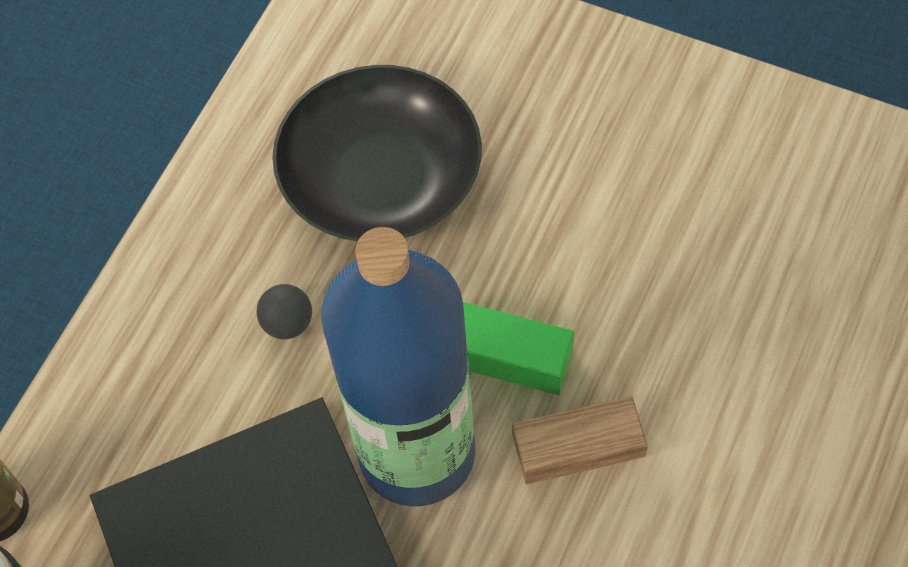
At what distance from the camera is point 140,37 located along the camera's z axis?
86.70 inches

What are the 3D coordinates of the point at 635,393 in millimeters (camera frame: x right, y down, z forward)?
(137, 83, 1186)

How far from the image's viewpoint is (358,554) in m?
1.114

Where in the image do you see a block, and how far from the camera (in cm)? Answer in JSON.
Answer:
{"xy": [517, 349], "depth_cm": 116.8}

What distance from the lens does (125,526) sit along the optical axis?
1.132 meters

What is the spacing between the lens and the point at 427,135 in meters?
1.294

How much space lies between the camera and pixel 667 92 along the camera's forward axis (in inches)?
51.61

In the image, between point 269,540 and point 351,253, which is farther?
point 351,253

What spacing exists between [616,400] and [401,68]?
33.7cm

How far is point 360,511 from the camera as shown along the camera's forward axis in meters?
1.129

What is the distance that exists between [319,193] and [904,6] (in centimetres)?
120.1

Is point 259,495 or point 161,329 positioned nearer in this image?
point 259,495

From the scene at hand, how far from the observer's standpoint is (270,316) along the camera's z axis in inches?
46.75

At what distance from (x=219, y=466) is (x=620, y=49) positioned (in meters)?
0.492

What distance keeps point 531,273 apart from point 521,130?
5.33 inches

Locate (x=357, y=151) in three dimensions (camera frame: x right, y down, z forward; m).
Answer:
(-0.080, -0.109, 1.292)

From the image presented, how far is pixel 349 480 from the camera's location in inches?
44.90

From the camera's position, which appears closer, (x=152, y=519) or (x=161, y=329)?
(x=152, y=519)
